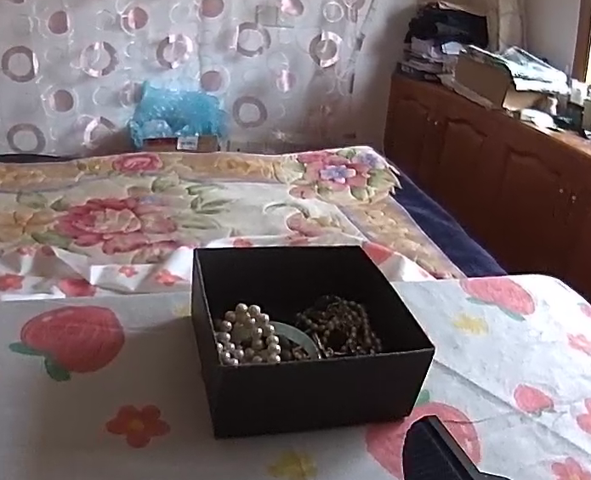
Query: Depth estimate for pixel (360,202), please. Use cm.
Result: 137.9 cm.
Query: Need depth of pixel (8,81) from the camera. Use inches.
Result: 69.7 in.
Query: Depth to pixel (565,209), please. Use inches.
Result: 58.2 in.
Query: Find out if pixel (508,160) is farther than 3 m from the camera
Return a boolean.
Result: False
